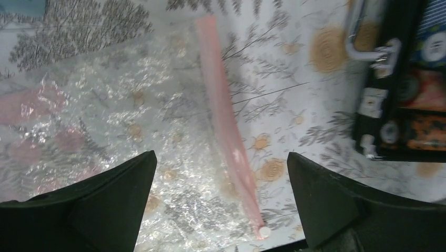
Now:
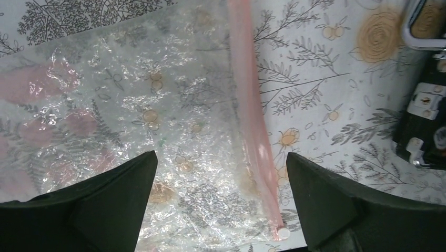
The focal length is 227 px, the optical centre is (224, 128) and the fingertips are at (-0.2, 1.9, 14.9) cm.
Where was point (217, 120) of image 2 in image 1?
[195, 130]
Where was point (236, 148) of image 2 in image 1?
[214, 154]
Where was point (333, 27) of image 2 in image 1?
[290, 44]
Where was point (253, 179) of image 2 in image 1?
[231, 182]
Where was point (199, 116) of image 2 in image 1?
[178, 127]
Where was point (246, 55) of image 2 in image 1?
[216, 71]
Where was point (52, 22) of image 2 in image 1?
[42, 50]
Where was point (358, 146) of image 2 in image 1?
[323, 145]
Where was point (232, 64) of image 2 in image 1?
[205, 80]
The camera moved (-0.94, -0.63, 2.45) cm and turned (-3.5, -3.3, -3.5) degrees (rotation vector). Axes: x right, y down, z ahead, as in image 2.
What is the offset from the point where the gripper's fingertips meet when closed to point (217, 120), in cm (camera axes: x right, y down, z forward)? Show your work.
In image 1: (195, 130)
Lens distortion: small
Without the rotation = (195, 130) rotated by (3.5, 3.3, 3.5) degrees = (209, 115)
Parallax in x = 209 − 217 = -8 px, too small to triangulate
Estimated depth ≈ 21.0 cm
Right of the camera = (x − centre x) × depth / focal length = (217 − 224) × 21.0 / 227 = -0.6 cm
Down from the camera = (y − centre y) × depth / focal length = (120 − 128) × 21.0 / 227 = -0.7 cm
Offset = (right, down, depth) − fingertips = (-0.6, -0.7, 21.0) − (-0.2, 1.9, 14.9) = (-0.4, -2.6, 6.1) cm
Would the fingertips close on that exact spot? no
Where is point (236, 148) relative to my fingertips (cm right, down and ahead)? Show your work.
In image 1: (214, 154)
Lens distortion: small
Without the rotation = (214, 154) rotated by (3.5, 3.3, 3.5) degrees = (226, 140)
Parallax in x = 226 − 236 = -10 px
Pixels from centre = 226 − 224 = 2 px
Depth = (focal length × move right − pixels from centre × move ahead) / parallax = (227 × (-0.94) − 2 × 2.45) / (-10) = (-213.38 − 4.9) / (-10) = -218.28 / (-10) = 21.8 cm
Right of the camera = (x − centre x) × depth / focal length = (236 − 224) × 21.8 / 227 = 1.2 cm
Down from the camera = (y − centre y) × depth / focal length = (148 − 128) × 21.8 / 227 = 1.9 cm
Offset = (right, down, depth) − fingertips = (1.2, 1.9, 21.8) − (-0.2, 1.9, 14.9) = (1.4, 0.0, 6.9) cm
Would the fingertips close on that exact spot? no
